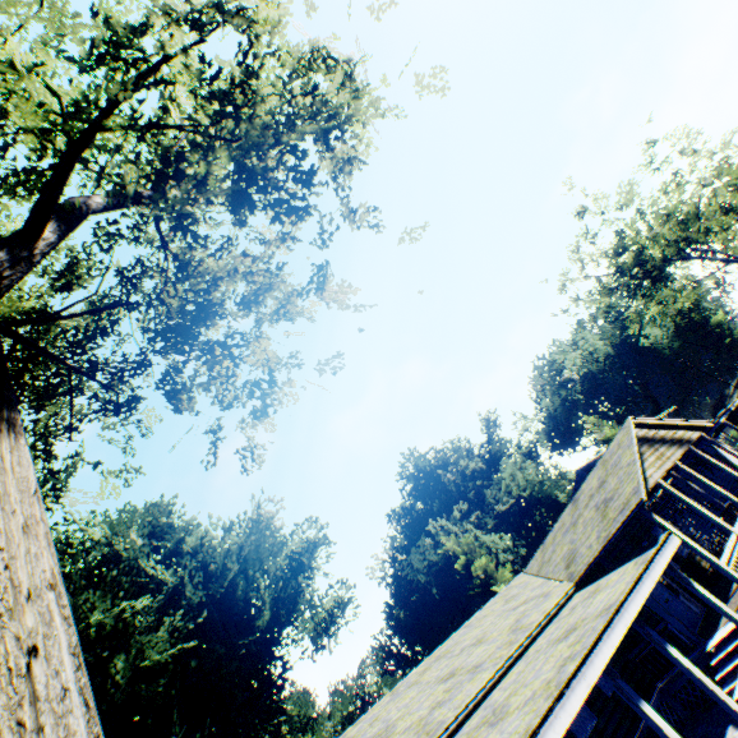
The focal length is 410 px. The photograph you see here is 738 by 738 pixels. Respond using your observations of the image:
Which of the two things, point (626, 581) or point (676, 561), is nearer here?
point (626, 581)

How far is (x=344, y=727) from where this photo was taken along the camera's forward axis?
205 ft

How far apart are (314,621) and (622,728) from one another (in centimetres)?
3053

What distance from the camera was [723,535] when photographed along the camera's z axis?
847 inches

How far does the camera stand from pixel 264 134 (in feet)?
16.7

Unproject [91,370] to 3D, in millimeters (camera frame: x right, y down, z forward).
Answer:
(-6828, 26, 10110)

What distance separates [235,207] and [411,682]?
17159 millimetres

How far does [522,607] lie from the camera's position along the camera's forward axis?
1581 cm

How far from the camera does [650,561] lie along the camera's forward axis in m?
11.1

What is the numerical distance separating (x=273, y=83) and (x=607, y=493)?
57.8 feet

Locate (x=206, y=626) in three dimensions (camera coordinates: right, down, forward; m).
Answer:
(-14.73, 23.23, 38.00)

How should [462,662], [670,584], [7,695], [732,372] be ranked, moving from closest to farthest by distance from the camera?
[7,695] → [462,662] → [670,584] → [732,372]

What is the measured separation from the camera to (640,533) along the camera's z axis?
20197 mm

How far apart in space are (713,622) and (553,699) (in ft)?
34.6

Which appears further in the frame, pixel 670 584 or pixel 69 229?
pixel 670 584

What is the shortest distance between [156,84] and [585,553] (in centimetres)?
1762

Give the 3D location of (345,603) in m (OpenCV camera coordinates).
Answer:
(-2.20, 21.97, 39.31)

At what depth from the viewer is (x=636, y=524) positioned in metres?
20.7

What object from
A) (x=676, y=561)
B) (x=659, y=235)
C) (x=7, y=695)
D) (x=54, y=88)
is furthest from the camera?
(x=659, y=235)

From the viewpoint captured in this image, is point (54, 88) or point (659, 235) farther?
point (659, 235)

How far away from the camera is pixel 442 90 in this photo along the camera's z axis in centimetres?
1012

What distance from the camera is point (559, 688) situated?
298 inches

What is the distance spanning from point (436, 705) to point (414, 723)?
0.73 meters
